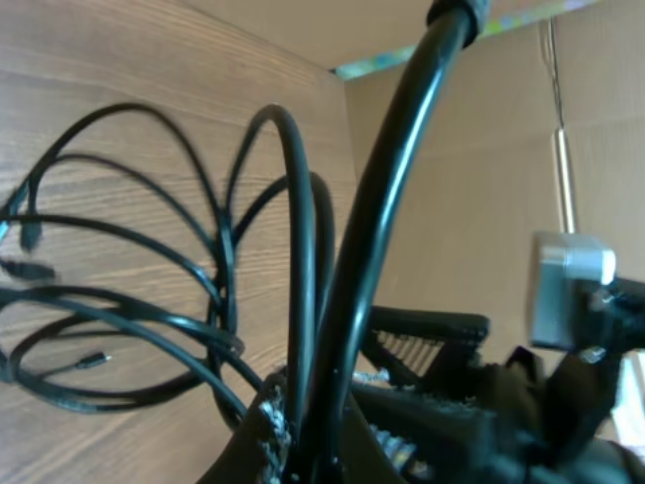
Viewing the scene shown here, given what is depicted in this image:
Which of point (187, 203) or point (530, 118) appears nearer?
point (187, 203)

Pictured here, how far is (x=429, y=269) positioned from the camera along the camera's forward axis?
1.00 m

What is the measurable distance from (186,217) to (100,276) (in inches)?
5.68

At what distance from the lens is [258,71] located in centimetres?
77.1

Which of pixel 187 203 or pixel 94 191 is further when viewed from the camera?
pixel 187 203

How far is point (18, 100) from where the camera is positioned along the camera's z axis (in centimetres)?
42.9

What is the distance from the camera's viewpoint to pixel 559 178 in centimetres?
85.3

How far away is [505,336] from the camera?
93.1 cm

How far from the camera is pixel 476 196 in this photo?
93.6 centimetres

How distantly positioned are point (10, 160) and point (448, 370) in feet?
1.45

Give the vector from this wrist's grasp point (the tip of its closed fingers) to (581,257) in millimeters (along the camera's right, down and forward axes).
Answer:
(95, -28, 61)

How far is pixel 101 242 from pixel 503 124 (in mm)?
779

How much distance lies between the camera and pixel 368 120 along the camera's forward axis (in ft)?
3.42

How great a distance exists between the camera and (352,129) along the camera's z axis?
106.2 cm

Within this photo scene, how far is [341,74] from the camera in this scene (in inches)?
40.92

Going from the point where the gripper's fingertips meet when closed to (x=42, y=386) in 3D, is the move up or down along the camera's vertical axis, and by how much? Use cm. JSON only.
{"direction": "down", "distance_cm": 11.0}

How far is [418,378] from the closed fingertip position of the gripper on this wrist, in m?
0.16

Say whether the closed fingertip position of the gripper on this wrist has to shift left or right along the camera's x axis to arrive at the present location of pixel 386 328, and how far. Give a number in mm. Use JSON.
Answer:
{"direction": "right", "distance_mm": 37}

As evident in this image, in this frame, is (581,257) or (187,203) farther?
(187,203)

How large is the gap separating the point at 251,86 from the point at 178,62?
162 mm

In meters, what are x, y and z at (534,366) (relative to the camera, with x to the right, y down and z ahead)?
(0.102, 0.060, 0.211)

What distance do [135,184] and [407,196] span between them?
0.64 metres

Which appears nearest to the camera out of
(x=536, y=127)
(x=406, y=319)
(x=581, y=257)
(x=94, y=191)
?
(x=581, y=257)

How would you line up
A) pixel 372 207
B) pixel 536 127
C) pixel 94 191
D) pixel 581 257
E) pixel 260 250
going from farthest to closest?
pixel 536 127 → pixel 260 250 → pixel 94 191 → pixel 581 257 → pixel 372 207

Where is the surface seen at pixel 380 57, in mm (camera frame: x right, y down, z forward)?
(128, -405, 959)

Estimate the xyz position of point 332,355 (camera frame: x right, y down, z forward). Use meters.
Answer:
(0.002, 0.019, 0.073)

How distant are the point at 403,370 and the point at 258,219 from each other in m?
0.53
